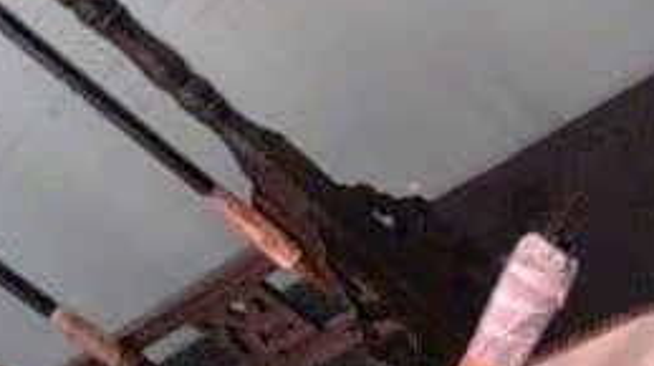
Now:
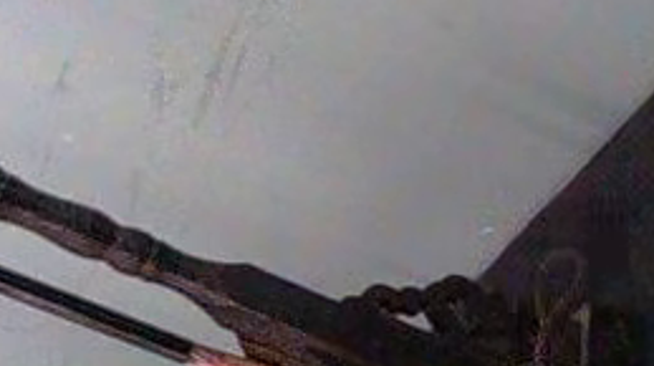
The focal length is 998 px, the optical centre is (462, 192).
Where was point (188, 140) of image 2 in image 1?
[183, 29]
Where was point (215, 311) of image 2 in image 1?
[246, 162]
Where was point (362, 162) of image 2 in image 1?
[329, 95]
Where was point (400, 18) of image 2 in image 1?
out of view
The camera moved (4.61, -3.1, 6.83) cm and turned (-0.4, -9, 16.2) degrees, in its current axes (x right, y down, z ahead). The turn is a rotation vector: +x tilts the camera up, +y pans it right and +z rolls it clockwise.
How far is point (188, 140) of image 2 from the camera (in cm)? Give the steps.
Same point in image 1: (183, 29)
Lens distortion: small
Without the rotation = (183, 29) rotated by (0.4, 9, -16.2) degrees = (310, 88)
Parallax in x = 310 − 188 = 122 px
Pixels from centre = 310 − 462 = -152 px
Depth = (focal length × move right − pixels from centre × move ahead) ÷ parallax = (998 × 4.61 − (-152) × 6.83) ÷ 122 = (4600.78 − (-1038.16)) ÷ 122 = 5638.94 ÷ 122 = 46.2 cm
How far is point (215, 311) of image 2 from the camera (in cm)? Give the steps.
Same point in image 1: (246, 162)
Lens distortion: small
Without the rotation = (246, 162) rotated by (0.4, 9, -16.2) degrees = (403, 194)
Parallax in x = 403 − 215 = 188 px
Pixels from centre = 403 − 462 = -59 px
Depth = (focal length × move right − pixels from centre × move ahead) ÷ parallax = (998 × 4.61 − (-59) × 6.83) ÷ 188 = (4600.78 − (-402.97)) ÷ 188 = 5003.75 ÷ 188 = 26.6 cm
